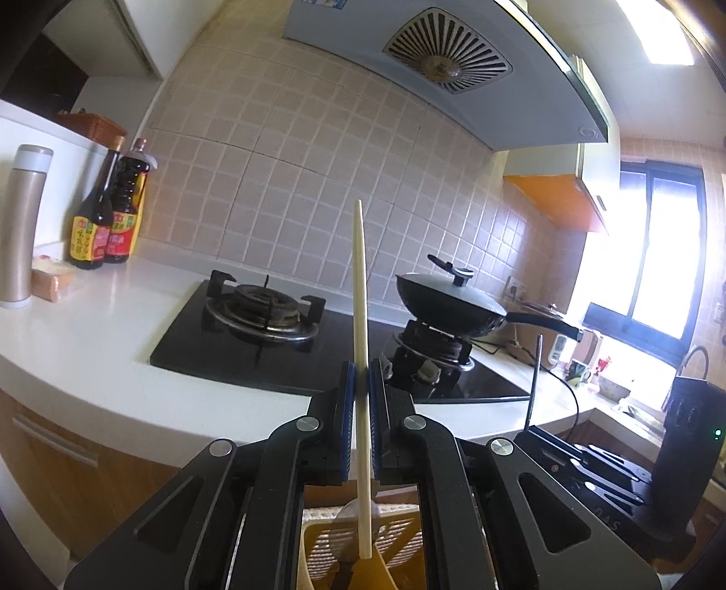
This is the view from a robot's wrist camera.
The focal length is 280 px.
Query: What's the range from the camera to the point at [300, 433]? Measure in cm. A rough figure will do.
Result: 7
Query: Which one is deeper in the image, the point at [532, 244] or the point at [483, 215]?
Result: point at [532, 244]
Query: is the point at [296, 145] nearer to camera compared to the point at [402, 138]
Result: yes
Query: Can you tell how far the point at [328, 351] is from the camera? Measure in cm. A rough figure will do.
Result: 46
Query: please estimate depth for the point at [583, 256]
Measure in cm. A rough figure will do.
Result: 106
